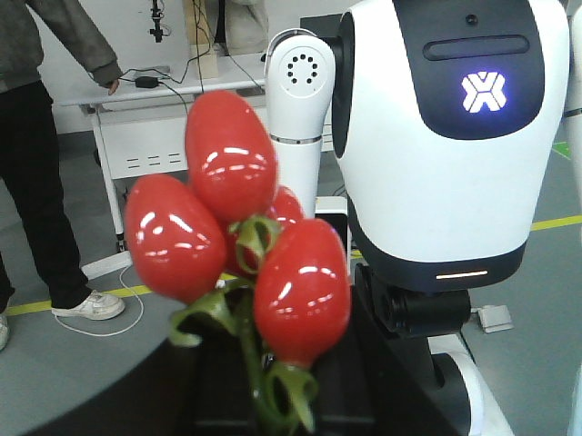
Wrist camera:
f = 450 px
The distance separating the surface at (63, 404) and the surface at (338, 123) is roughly 1.43m.
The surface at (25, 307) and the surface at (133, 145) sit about 0.85m from each other.
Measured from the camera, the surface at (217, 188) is 0.09m away.
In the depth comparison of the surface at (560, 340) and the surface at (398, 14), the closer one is the surface at (398, 14).
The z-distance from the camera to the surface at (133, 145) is 2.13m.
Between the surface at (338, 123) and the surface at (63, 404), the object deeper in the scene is the surface at (63, 404).
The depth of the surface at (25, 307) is 1.96m.
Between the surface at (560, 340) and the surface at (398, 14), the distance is 1.53m.
